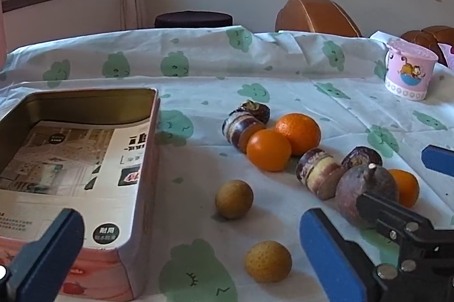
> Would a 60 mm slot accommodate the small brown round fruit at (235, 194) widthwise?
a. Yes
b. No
a
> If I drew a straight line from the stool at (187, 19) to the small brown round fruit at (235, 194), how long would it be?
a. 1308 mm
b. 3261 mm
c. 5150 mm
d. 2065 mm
d
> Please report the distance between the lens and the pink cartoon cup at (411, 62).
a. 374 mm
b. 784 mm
a
